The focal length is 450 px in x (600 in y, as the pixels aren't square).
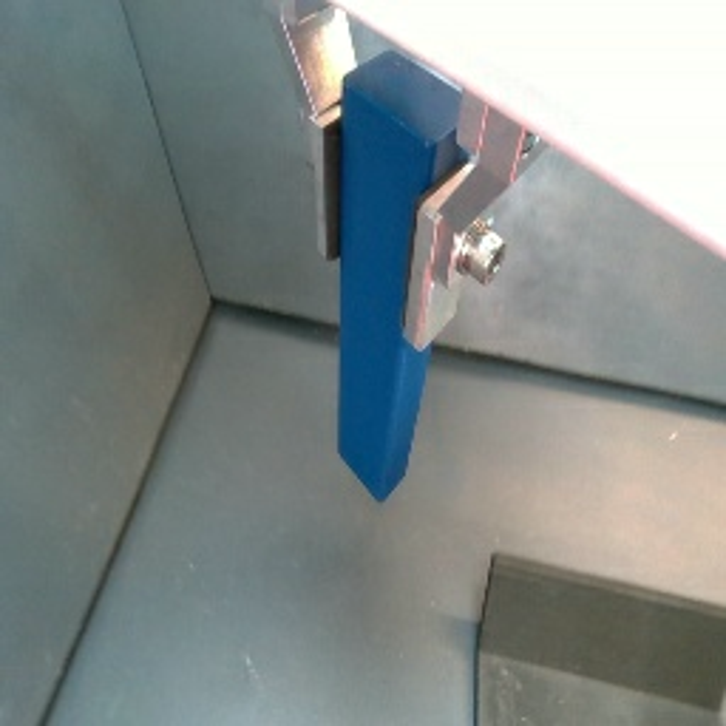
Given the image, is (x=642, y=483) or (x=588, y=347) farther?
(x=588, y=347)

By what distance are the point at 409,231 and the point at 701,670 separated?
226 millimetres

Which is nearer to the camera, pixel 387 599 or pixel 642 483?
pixel 387 599

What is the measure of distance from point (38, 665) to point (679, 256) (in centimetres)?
41.5

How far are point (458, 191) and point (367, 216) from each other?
3.6 cm

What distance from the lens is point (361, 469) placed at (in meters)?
0.232

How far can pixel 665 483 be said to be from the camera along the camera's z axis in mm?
284

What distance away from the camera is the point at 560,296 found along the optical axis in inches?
12.09

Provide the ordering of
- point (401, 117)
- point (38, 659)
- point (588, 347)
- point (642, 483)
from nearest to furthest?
point (401, 117), point (38, 659), point (642, 483), point (588, 347)

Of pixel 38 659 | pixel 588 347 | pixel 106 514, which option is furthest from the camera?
pixel 588 347

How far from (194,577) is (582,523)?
23.2 cm

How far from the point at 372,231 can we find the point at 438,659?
0.179 meters

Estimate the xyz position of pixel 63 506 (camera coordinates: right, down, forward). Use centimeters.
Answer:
(-15.5, 5.6, 23.5)

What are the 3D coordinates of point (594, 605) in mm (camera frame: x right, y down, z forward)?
(119, 89, 218)

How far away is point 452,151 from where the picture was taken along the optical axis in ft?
0.402

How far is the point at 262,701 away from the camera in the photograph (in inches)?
8.79

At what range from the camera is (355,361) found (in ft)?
0.616

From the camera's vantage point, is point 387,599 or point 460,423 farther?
point 460,423

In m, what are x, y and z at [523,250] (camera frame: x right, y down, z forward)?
(0.117, -0.060, 0.307)

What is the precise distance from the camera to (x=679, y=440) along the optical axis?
299 mm

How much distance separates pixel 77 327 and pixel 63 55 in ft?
0.444

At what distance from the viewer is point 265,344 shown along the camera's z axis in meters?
0.330

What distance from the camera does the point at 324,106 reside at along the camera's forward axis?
13.4 cm
